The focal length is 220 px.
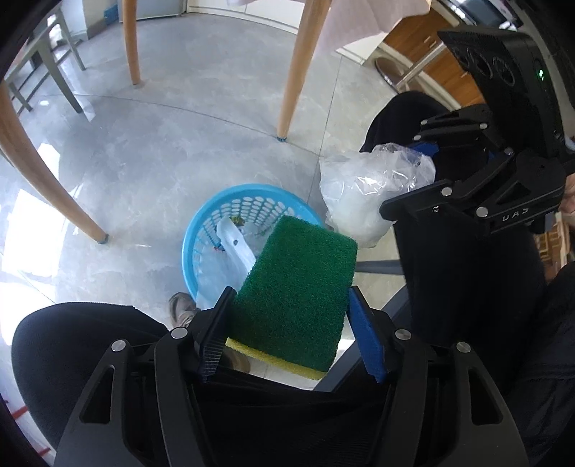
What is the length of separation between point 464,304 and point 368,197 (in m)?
0.146

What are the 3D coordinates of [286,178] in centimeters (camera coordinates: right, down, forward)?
(-1.5, -19.2, 70.8)

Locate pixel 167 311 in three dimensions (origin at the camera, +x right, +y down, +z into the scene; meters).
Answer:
(-0.348, 0.208, 0.522)

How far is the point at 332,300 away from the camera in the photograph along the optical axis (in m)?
0.111

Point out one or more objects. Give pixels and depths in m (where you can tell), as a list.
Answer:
- crumpled clear plastic bag [359, 194]
- round blue basket [201, 223]: 0.374 m
- shoe [182, 309]: 0.483 m

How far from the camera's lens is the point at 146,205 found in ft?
1.800

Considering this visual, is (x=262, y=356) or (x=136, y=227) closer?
(x=262, y=356)

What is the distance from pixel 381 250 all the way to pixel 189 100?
915 millimetres

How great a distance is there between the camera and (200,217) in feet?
1.208

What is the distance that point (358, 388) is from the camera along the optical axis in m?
0.179

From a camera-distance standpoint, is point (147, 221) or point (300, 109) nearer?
point (147, 221)

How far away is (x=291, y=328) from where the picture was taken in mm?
99

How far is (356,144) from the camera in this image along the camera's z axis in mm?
835

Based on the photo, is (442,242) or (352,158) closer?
(352,158)

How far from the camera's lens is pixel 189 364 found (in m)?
0.060

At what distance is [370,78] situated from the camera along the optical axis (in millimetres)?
1006

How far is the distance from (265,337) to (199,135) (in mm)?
727

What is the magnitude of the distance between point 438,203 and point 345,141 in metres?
0.805
